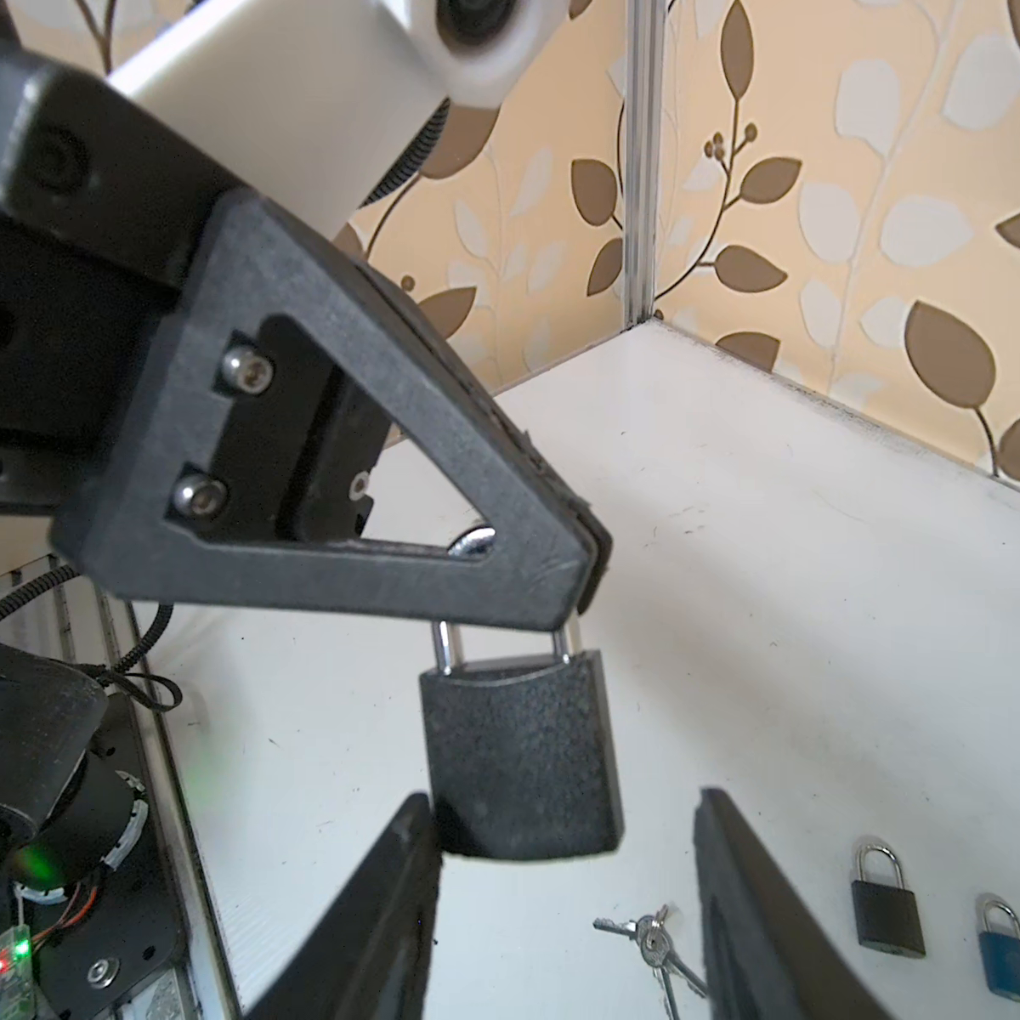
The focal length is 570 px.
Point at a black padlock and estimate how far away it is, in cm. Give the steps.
Pixel: (521, 759)
Endpoints: (426, 749), (610, 727)
Apparent size = √((610 − 426)² + (749 − 727)²) = 185 px
Actual size ≈ 3.0 cm
Depth = focal length × actual size / apparent size = 570 × 3.0 / 185 = 9.2 cm
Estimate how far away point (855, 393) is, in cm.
68.5
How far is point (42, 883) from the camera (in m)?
0.321
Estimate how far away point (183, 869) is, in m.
0.353
